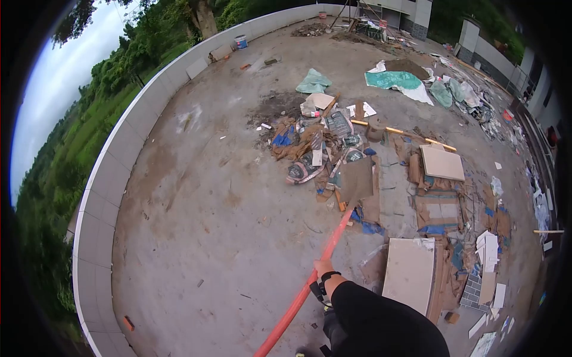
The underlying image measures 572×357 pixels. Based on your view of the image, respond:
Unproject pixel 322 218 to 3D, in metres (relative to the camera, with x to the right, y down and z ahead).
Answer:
(0.257, 0.301, 1.426)

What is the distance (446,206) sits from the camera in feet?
4.26

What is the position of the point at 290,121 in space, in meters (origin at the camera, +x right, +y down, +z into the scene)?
(-0.001, -0.672, 1.967)

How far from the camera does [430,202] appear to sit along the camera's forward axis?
1328 mm

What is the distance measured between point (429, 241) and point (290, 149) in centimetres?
150.4

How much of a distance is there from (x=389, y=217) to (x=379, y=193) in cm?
23.7

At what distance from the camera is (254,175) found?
67.11 inches

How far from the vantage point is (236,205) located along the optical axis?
5.224 ft

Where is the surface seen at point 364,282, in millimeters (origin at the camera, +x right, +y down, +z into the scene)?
(553, 761, 1134)

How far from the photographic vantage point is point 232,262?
1358mm

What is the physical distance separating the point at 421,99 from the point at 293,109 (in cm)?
200.6

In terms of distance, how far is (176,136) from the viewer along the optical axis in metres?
2.29

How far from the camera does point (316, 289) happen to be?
1.640 ft

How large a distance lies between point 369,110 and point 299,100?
89.6 centimetres

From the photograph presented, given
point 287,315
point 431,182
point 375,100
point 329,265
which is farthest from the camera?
point 375,100

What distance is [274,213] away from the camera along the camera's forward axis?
4.957ft

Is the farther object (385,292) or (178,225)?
(178,225)

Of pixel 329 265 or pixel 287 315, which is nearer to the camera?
pixel 287 315

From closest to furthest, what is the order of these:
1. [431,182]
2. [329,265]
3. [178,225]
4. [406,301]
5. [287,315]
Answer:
[287,315], [329,265], [406,301], [431,182], [178,225]

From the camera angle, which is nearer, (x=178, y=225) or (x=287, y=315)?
(x=287, y=315)

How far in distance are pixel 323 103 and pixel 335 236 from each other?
70.16 inches

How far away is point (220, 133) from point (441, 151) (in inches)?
103.17

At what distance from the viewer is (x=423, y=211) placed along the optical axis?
130.9 centimetres
